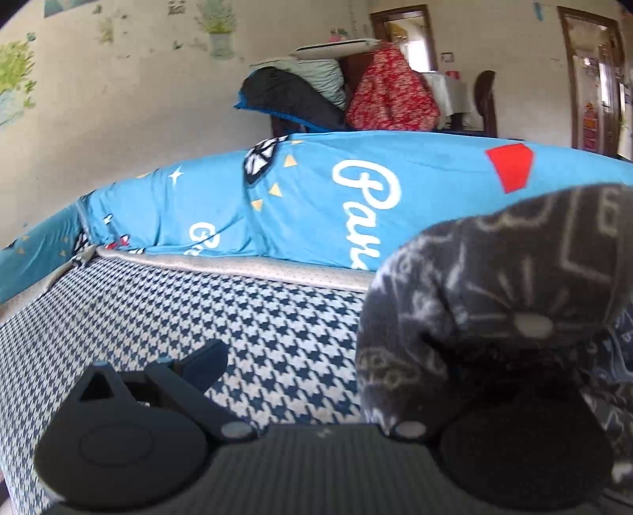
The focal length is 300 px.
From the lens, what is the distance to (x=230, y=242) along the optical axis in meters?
0.457

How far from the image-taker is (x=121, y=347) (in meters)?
0.331

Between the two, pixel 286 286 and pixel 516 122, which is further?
pixel 516 122

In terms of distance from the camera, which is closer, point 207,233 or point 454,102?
point 207,233

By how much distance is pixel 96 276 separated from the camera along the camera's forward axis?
1.765ft

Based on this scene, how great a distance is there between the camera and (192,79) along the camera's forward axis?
119.9 cm

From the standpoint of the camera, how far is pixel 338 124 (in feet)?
4.139

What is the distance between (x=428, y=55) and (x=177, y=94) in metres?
3.284

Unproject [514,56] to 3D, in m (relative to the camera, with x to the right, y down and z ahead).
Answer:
(2.222, -2.520, 2.165)

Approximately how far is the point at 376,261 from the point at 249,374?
19.8cm

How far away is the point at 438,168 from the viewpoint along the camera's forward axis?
298 mm

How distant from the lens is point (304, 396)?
0.240 m

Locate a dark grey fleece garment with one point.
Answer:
(495, 301)

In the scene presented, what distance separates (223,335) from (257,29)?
6.420 feet

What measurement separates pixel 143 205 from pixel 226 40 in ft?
4.622

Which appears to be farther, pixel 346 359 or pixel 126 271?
pixel 126 271

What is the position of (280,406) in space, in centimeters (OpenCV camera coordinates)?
(-3.7, 11.5, 23.5)

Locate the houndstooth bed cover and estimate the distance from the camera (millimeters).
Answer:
[277, 325], 321 millimeters

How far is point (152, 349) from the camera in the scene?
0.320 m
